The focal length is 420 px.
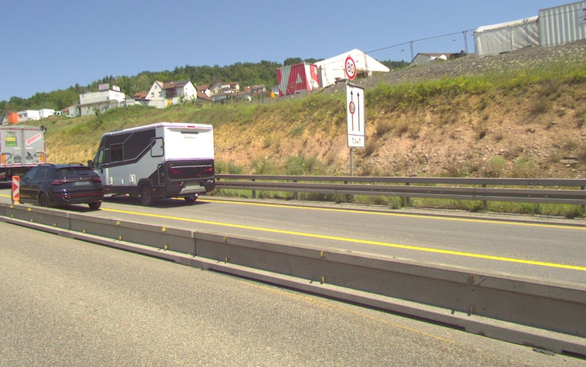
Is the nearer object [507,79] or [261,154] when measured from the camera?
[507,79]

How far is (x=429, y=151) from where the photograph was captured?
17.2m

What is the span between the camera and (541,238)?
769cm

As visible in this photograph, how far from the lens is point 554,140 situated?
14.9 meters

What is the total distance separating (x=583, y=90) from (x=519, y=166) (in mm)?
4628

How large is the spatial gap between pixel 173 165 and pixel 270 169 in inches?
330

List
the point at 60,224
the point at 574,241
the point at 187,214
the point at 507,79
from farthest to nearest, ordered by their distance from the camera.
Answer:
the point at 507,79
the point at 187,214
the point at 60,224
the point at 574,241

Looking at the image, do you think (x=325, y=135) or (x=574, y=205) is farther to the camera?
(x=325, y=135)

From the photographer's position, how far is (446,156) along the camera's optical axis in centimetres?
1645

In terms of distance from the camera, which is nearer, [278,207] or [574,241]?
[574,241]

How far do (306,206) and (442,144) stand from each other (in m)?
7.36

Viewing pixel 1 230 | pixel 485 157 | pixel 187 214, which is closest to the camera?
pixel 1 230

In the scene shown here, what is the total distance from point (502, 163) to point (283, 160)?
32.7ft

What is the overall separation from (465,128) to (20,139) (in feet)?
79.1

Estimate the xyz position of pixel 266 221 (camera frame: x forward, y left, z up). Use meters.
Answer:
(10.30, 0.67, -0.90)

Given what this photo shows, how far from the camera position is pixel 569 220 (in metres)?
9.42

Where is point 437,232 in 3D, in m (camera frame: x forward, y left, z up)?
(8.46, -2.82, -0.93)

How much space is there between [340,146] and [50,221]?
13.7m

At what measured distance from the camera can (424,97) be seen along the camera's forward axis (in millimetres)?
19815

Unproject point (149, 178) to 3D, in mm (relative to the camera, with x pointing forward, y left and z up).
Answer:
(13694, 4802, 174)

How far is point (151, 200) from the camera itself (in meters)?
13.6

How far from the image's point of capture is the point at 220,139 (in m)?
14.1

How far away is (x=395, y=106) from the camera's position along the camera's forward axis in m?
20.5
